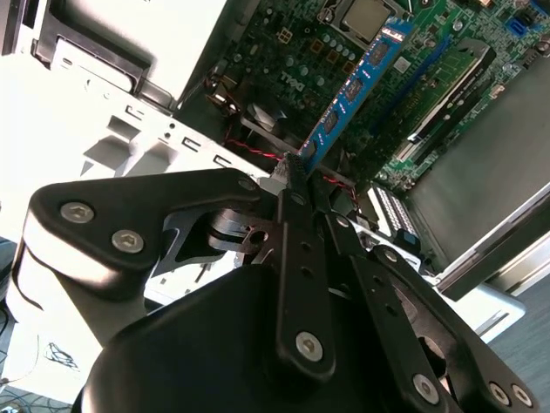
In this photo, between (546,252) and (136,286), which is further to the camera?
(546,252)

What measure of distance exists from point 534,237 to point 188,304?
257 mm

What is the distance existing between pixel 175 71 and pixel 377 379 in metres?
0.193

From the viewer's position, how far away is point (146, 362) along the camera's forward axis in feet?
0.190

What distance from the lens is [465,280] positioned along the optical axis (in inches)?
10.23

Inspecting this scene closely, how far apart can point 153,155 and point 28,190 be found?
0.609ft

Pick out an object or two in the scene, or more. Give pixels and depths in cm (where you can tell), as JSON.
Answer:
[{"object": "ram", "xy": [354, 88]}, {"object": "motherboard", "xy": [302, 49], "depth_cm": 32.1}]

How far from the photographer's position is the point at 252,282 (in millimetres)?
86

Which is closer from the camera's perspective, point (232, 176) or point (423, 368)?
point (423, 368)

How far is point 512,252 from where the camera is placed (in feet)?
0.798

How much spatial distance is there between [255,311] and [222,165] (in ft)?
0.503

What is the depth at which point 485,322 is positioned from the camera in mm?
507

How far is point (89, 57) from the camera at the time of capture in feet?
0.626

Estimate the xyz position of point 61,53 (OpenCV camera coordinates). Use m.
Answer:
(-0.119, -0.085, 0.190)

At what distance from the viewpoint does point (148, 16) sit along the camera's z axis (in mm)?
189

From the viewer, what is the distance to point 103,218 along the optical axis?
79 mm

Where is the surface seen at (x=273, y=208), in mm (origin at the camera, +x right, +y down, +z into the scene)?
(-1, 1, 129)

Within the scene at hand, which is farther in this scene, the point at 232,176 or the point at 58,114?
the point at 58,114
